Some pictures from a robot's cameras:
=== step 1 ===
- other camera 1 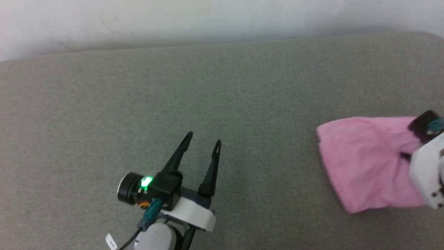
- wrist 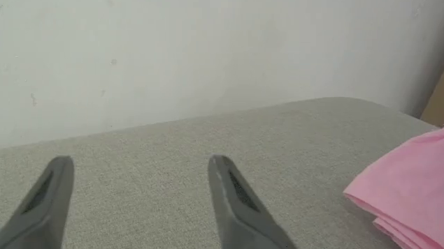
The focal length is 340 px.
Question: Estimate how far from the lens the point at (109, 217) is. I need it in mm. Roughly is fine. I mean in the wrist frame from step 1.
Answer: 243 millimeters

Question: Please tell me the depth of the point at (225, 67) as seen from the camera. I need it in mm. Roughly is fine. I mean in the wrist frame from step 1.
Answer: 647 millimeters

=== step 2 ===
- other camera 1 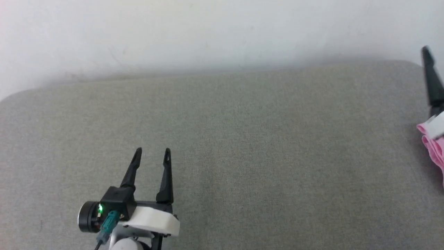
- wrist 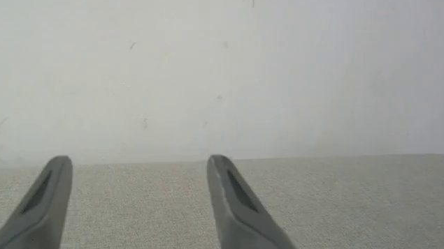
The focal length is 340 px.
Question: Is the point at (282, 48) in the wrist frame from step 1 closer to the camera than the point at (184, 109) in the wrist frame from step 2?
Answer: no

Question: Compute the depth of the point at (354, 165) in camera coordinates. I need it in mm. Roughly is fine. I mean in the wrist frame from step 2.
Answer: 509 millimeters

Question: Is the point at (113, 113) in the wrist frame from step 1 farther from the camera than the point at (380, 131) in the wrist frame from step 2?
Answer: no

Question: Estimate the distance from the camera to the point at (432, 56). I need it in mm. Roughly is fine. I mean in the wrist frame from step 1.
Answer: 1039 millimeters

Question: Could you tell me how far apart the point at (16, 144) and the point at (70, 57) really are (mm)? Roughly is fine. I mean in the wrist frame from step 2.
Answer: 170 millimeters

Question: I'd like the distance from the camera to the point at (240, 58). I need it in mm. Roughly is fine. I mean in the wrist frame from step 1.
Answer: 656 millimeters

